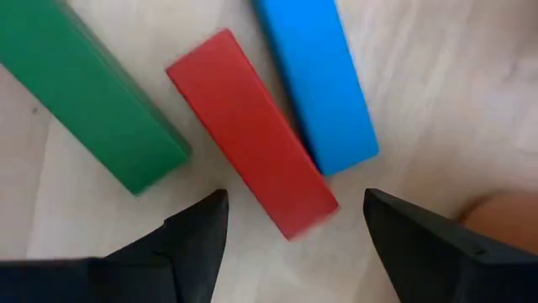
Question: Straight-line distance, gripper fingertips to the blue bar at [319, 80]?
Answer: Roughly 1.8 inches.

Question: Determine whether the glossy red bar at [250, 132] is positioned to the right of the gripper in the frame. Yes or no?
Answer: No.

